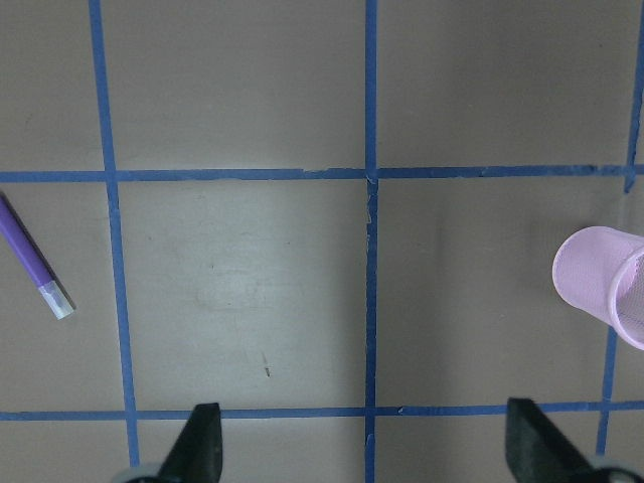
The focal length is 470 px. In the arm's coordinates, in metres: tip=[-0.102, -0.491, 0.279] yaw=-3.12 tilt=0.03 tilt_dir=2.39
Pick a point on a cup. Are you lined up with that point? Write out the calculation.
Cup: at (601, 285)
Going straight down, the gripper lands at: (333, 263)
Gap right in the image ≈ 0.209 m
Gap up in the image ≈ -0.009 m
Image right, in the arm's axes = (cos(yaw), sin(yaw)) = (cos(-3.12), sin(-3.12)) = (-1.000, -0.022)
Image up, in the arm's axes = (-sin(yaw), cos(yaw)) = (0.022, -1.000)
Move = gap right × image right + gap up × image up = 0.209 × (-1.000, -0.022) + (-0.009) × (0.022, -1.000) = (-0.209, 0.004) m
Goal = tip + move = (-0.102, -0.491) + (-0.209, 0.004) = (-0.311, -0.487) m
Length of the move = √((-0.209)² + 0.004²) = 0.209 m
Lined up (within 0.02 m)? 0.209 ≥ 0.02, so no
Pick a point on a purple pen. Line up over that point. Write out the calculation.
Purple pen: at (33, 258)
Going straight down, the gripper lands at: (333, 263)
Gap right in the image ≈ -0.279 m
Gap up in the image ≈ 0.013 m
Image right, in the arm's axes = (cos(yaw), sin(yaw)) = (cos(-3.12), sin(-3.12)) = (-1.000, -0.022)
Image up, in the arm's axes = (-sin(yaw), cos(yaw)) = (0.022, -1.000)
Move = gap right × image right + gap up × image up = -0.279 × (-1.000, -0.022) + 0.013 × (0.022, -1.000) = (0.279, -0.007) m
Goal = tip + move = (-0.102, -0.491) + (0.279, -0.007) = (0.177, -0.498) m
Length of the move = √(0.279² + (-0.007)²) = 0.279 m
Lined up already (within 0.02 m)? 0.279 ≥ 0.02, so no
